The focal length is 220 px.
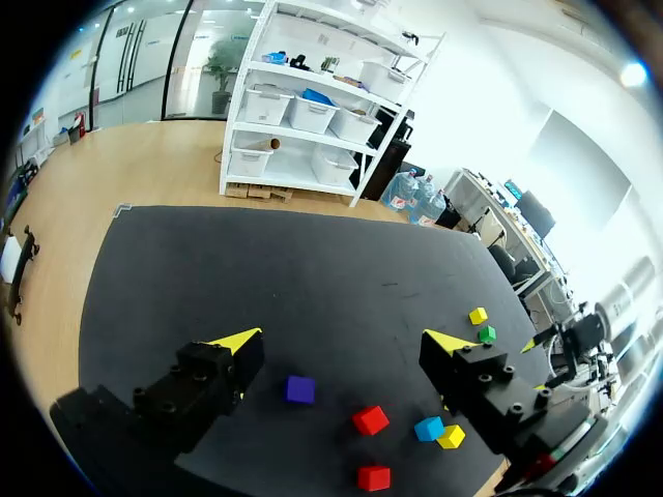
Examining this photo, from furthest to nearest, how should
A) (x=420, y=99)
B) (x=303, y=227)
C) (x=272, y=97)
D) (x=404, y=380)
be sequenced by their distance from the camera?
(x=420, y=99) > (x=272, y=97) > (x=303, y=227) > (x=404, y=380)

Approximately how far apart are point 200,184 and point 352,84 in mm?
1321

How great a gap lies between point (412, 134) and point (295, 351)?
244.5 centimetres

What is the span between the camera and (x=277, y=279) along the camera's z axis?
1.049 feet

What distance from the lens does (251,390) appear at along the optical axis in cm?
20.1

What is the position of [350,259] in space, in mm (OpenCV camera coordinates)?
(17, 12, 413)

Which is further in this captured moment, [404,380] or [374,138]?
[374,138]

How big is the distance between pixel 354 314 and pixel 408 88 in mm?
1755

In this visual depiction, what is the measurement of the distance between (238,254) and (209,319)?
118 mm

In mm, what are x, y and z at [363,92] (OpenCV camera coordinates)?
(138, -1022, 1112)

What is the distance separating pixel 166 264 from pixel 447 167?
9.984 ft

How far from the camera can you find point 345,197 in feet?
6.587

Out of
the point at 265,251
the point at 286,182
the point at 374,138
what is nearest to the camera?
the point at 265,251

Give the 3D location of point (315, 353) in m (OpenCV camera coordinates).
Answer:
(-0.035, 0.134, 0.268)

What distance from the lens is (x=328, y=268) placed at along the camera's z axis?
1.237 ft

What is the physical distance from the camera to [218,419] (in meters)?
0.158

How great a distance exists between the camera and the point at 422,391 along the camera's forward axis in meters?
0.279

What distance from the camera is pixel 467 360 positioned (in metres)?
0.060

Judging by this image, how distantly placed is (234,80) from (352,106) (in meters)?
1.700

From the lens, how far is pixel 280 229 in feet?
1.276

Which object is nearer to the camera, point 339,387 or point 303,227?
point 339,387

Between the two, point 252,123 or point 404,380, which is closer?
point 404,380

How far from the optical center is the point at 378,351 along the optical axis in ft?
1.002
